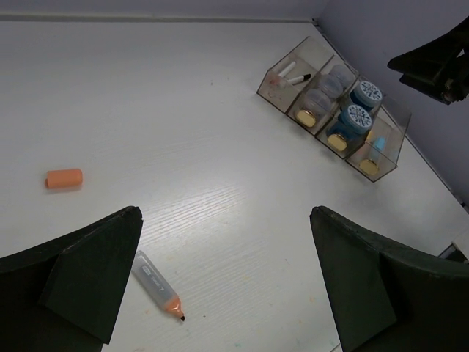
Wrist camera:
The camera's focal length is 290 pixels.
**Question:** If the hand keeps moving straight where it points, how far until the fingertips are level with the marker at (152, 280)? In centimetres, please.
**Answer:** 4.6 centimetres

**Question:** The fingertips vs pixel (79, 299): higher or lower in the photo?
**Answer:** higher

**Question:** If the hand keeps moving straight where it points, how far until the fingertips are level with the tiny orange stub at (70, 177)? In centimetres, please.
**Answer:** 15.5 centimetres

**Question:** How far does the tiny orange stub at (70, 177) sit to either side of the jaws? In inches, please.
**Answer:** left by 8.3 inches

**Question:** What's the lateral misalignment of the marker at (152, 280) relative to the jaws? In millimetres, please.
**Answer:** left by 99 millimetres

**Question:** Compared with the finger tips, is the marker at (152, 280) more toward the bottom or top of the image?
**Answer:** bottom

